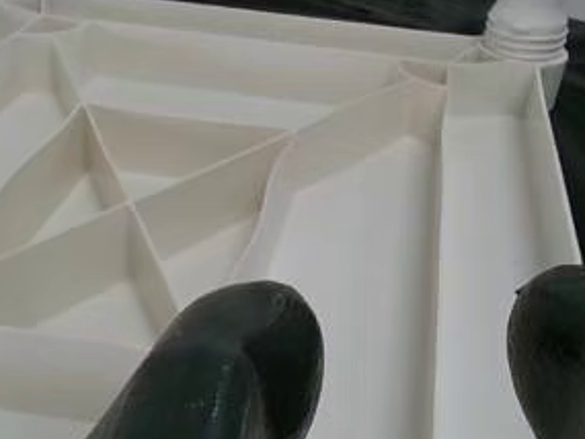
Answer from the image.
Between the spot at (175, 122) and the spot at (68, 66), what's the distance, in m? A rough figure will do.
Around 0.10 m
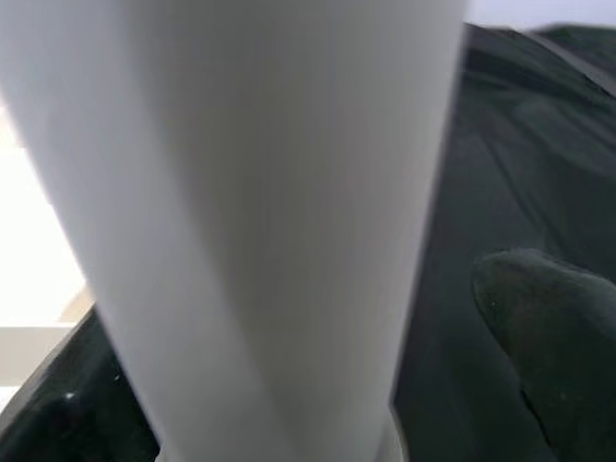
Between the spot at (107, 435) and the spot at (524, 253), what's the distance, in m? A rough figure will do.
Around 0.08 m
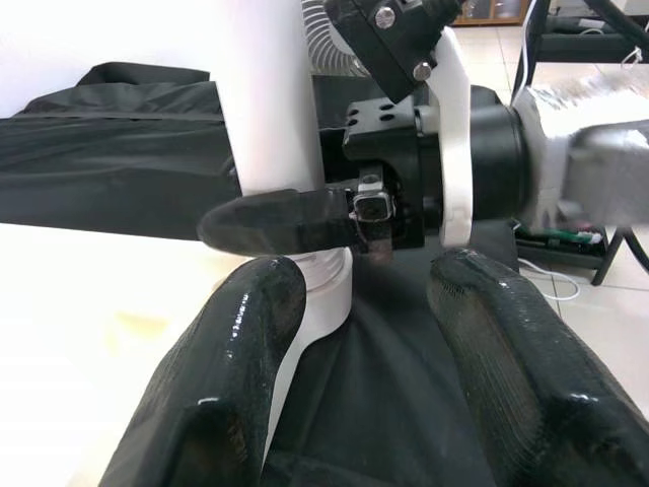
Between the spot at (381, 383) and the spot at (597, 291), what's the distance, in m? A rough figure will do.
Around 1.05 m
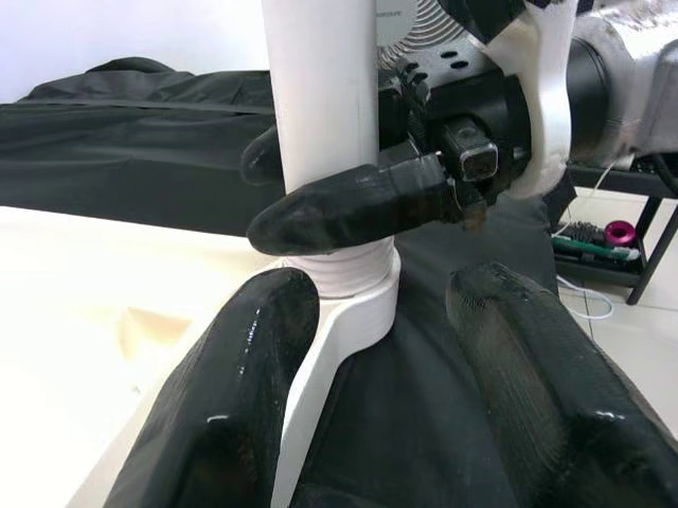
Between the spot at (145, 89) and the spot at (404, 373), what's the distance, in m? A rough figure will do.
Around 0.48 m
